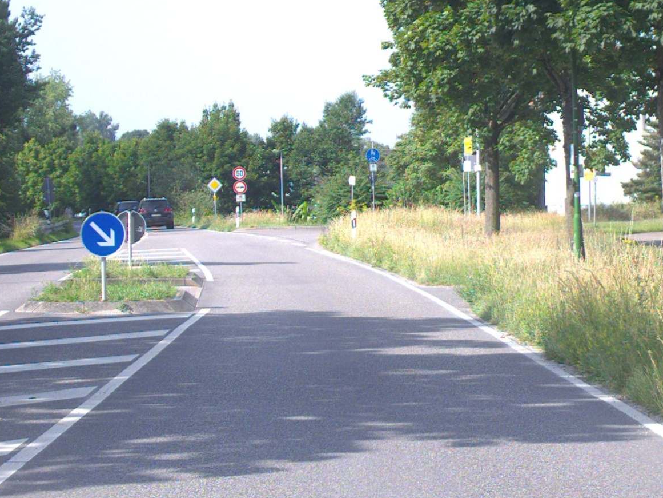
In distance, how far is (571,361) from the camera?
18545 millimetres

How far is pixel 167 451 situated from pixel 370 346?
8422 mm

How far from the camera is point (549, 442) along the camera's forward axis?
12654 millimetres

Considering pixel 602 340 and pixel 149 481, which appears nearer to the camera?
pixel 149 481

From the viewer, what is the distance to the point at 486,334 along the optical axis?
22.4m

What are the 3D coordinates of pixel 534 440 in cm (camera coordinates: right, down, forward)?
(134, 125, 1287)

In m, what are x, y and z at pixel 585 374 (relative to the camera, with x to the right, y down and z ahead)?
(2.30, 1.13, 17.76)

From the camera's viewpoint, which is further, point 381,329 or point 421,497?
point 381,329

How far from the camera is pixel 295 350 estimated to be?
2013 centimetres

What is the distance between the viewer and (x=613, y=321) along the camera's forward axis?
55.8 ft

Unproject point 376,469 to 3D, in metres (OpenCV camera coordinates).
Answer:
(0.26, 1.26, 11.29)

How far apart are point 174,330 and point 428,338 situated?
3.07 m

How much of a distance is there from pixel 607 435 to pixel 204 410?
3.18 meters

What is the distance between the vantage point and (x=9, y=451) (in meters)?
12.1

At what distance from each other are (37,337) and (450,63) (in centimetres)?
1328

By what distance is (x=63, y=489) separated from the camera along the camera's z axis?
34.7ft

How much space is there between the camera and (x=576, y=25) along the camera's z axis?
25.5 metres

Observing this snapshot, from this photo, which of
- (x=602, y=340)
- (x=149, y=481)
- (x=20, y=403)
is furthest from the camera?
(x=602, y=340)

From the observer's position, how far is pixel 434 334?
2248 centimetres

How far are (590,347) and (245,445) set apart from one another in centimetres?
565

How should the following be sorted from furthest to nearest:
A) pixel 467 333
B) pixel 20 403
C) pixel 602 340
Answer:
pixel 467 333
pixel 602 340
pixel 20 403

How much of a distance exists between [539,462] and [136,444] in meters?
2.63

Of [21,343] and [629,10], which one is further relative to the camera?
[629,10]
